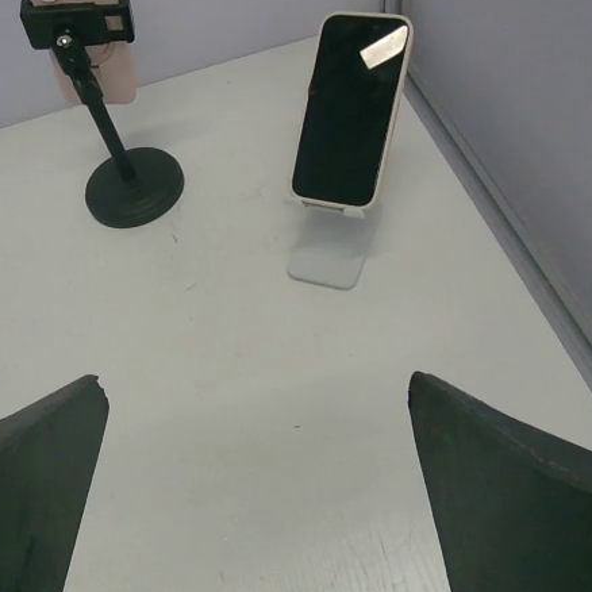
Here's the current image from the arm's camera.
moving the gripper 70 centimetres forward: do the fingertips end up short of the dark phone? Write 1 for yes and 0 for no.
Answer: 0
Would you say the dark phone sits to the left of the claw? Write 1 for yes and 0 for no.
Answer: 0
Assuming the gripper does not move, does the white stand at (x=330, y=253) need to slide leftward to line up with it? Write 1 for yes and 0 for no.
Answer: 1
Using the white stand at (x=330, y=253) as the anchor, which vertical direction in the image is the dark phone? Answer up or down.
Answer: up
